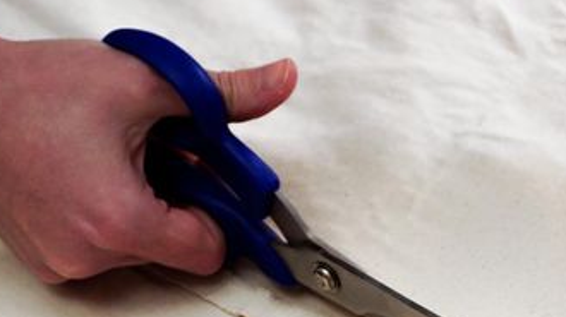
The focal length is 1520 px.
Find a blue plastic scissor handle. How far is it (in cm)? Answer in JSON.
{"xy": [213, 149], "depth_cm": 57.6}
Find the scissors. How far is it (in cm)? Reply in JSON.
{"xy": [304, 256], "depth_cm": 57.2}
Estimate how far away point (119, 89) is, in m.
0.57
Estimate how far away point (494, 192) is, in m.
0.61
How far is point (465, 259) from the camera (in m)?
0.59
